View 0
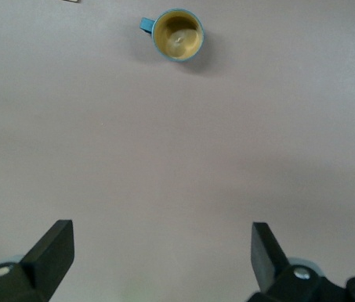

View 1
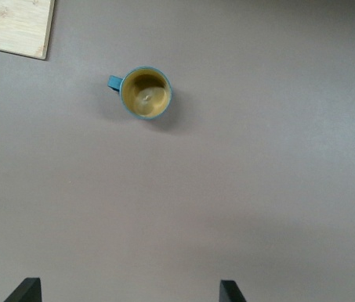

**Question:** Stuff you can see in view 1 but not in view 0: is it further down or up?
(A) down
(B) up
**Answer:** B

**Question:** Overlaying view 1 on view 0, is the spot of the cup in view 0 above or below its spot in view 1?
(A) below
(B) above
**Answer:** B

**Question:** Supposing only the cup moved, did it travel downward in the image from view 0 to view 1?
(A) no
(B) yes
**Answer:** B

